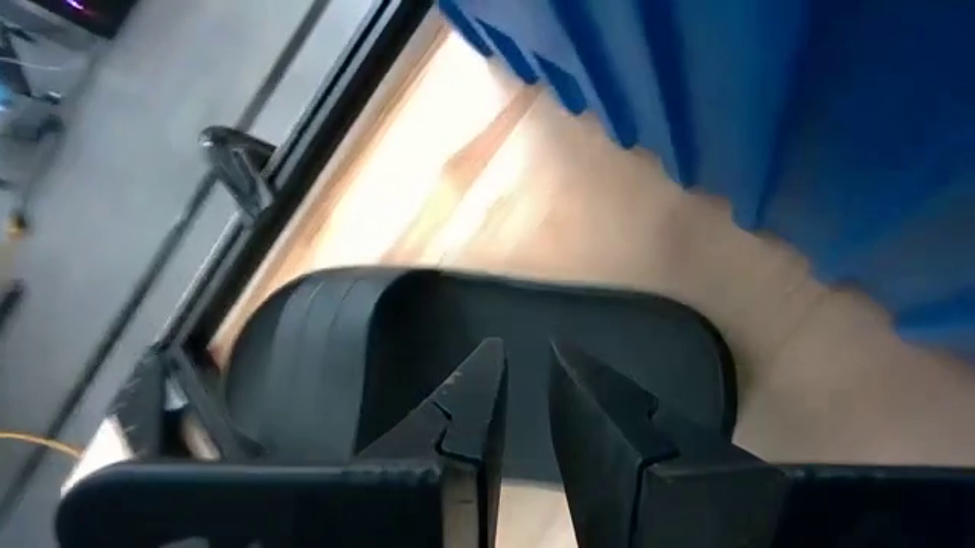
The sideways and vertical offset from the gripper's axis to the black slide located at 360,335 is 6.3 centimeters to the left and 3.5 centimeters down.
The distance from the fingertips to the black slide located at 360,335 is 11.1 centimeters.
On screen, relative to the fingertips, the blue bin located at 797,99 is higher.
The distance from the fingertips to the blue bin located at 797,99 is 7.5 centimeters.
